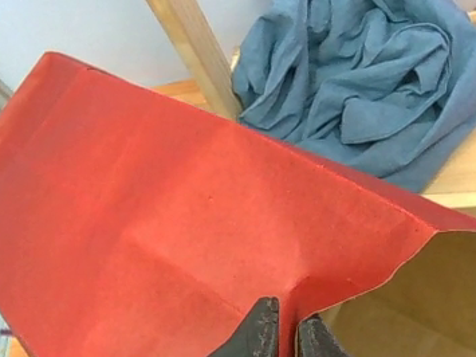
- If the robot kept only the right half of the image, would the part of the cloth @ 365,73 still be visible?
- yes
- With pixel x increasing to the right, is the image centre's x minus the paper bag @ 121,219's x-coordinate positive or negative?
- positive
- If a pan meant to centre the paper bag @ 121,219 went the right way but far too far, which edge of the view would the paper bag @ 121,219 drift toward, right or left?
- right
